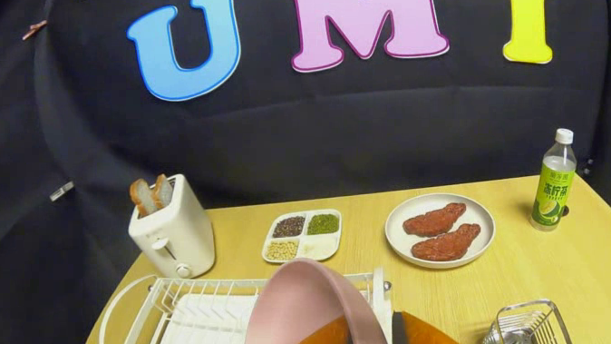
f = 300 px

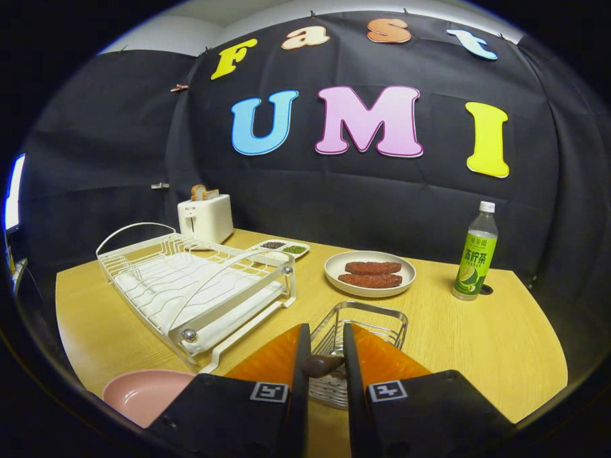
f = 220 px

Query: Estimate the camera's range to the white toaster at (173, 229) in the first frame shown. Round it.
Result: 49 centimetres.
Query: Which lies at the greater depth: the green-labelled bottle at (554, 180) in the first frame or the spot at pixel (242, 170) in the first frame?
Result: The spot at pixel (242, 170) in the first frame.
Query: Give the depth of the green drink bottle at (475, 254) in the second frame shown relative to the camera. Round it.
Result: 30 centimetres.
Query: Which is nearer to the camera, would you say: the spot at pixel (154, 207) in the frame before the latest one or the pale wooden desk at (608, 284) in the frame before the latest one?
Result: The pale wooden desk at (608, 284) in the frame before the latest one.
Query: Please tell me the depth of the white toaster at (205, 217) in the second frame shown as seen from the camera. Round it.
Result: 59 centimetres.
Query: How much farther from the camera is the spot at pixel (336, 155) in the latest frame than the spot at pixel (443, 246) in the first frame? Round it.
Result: 22 centimetres.
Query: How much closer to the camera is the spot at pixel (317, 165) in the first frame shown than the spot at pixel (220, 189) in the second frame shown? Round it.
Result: 20 centimetres.
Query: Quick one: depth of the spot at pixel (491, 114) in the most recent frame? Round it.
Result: 42 centimetres.
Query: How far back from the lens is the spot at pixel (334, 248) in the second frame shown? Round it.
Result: 65 centimetres.
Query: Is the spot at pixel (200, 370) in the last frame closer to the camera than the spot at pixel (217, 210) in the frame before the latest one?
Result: Yes.
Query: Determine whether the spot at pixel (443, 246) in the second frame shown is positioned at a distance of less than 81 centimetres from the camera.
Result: Yes.
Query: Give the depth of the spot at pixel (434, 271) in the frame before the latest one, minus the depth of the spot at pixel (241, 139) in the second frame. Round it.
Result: -38 centimetres.
